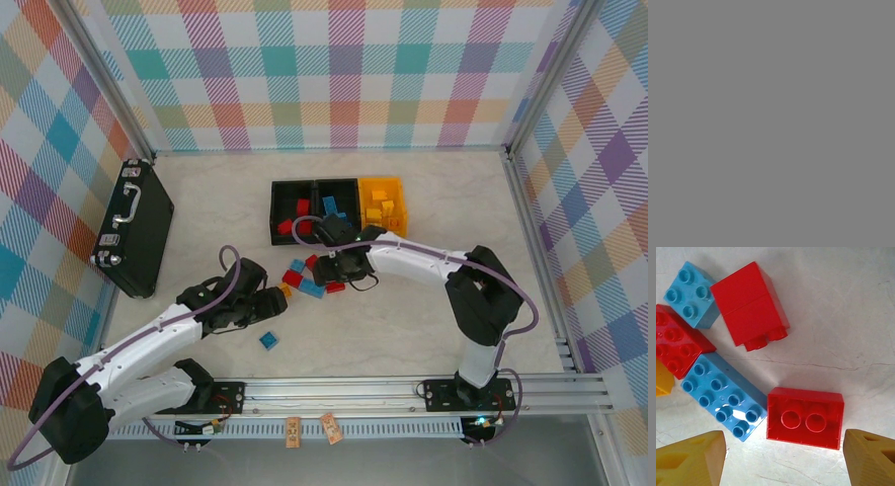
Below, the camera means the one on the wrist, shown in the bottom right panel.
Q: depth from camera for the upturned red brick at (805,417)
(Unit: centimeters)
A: About 12.6 cm
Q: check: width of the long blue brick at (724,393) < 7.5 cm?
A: Yes
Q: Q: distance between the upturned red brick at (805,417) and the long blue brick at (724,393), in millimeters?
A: About 59 mm
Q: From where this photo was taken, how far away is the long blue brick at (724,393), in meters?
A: About 0.137 m
